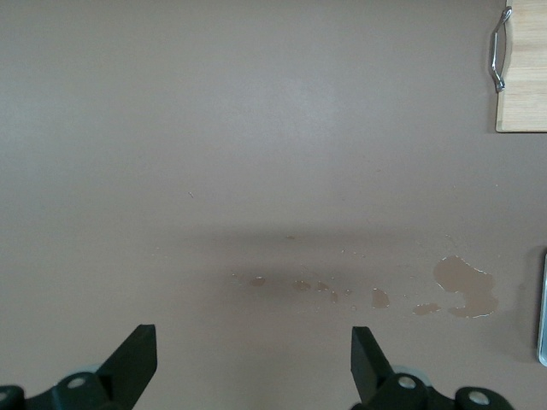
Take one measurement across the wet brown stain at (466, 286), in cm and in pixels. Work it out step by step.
Physical size ≈ 6.9 cm
Edges: (452, 292), (491, 276)
Size in pixels = √((491 - 452)² + (292 - 276)²) = 42 px
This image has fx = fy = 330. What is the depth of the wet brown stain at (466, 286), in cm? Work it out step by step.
Depth = focal length × physical size / size in pixels = 330 × 6.9 / 42 = 54.2 cm
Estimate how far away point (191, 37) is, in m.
0.52
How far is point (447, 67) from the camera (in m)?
0.50
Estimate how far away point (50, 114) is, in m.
0.55
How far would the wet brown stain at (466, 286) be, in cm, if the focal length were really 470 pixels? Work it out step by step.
Depth = focal length × physical size / size in pixels = 470 × 6.9 / 42 = 77.2 cm
